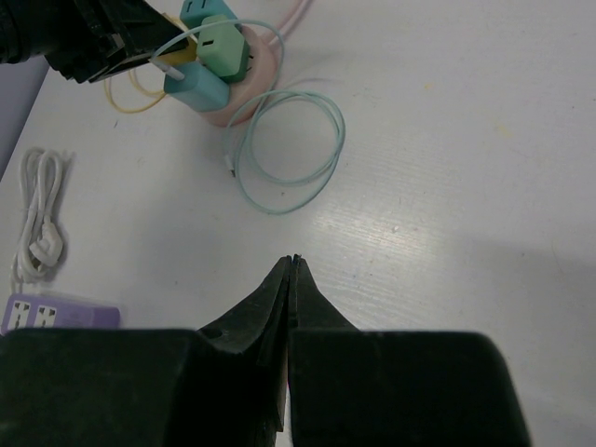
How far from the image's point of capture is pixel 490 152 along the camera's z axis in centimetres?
27.0

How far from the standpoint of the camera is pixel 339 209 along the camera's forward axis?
0.311m

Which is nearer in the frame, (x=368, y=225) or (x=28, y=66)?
(x=368, y=225)

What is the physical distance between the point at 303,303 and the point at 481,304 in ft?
0.653

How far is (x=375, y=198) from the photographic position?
299mm

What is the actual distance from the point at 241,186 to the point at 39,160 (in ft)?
1.017

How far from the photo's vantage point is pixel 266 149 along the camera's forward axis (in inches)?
14.08

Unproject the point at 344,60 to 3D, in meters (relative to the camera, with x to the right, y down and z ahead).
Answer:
(0.036, -0.151, 0.343)

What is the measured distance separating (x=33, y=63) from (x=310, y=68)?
490 mm

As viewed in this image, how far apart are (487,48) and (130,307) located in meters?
0.414

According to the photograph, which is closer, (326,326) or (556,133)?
(326,326)

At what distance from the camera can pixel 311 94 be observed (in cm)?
35.0

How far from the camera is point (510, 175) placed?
0.854 ft

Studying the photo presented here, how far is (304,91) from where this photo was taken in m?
0.355

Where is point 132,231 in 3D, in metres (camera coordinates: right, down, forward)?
(-0.195, 0.011, 0.412)

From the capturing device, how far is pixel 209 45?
1.042 ft

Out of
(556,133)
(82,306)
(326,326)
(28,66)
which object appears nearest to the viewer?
(326,326)
